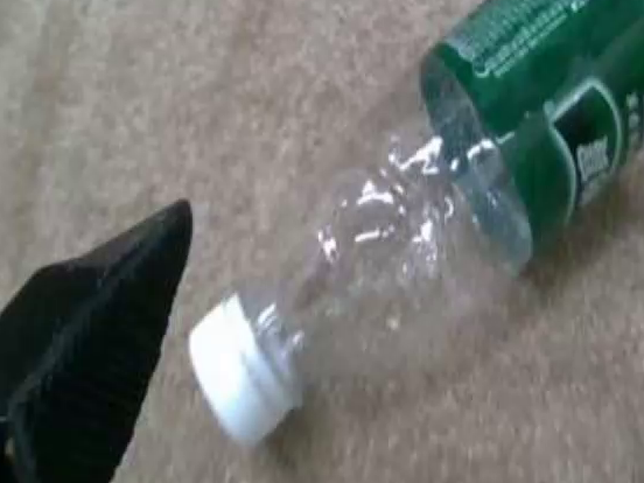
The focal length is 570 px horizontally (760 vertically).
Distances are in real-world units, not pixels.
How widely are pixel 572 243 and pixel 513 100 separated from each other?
2.44 inches

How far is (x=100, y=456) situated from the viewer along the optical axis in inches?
3.67

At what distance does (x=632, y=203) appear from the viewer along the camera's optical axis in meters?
0.21

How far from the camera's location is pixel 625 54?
16.7 centimetres

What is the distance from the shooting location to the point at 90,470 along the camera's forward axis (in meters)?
0.09

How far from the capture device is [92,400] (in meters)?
0.09

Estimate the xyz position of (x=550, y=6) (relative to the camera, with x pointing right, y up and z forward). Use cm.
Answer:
(7.3, 5.7, 17.3)

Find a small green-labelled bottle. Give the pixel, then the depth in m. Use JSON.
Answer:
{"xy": [530, 131], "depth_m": 0.167}

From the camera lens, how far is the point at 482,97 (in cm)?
17.1

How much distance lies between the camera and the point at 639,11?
16.7 centimetres

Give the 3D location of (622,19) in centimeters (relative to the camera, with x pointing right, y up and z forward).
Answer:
(9.4, 5.2, 16.7)

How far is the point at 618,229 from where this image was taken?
207 millimetres
